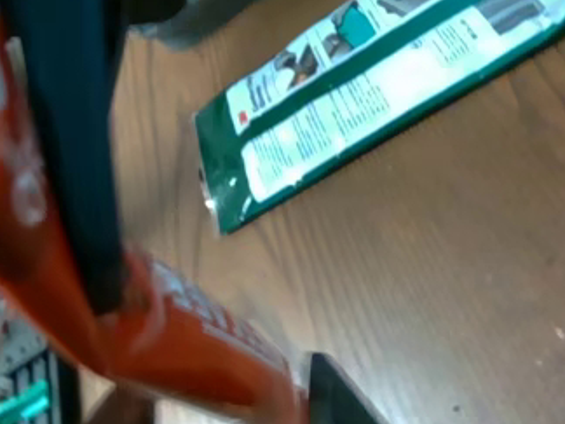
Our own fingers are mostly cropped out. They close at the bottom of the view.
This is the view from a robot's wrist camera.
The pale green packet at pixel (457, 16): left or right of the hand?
right
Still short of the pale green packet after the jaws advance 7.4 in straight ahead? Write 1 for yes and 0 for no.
1
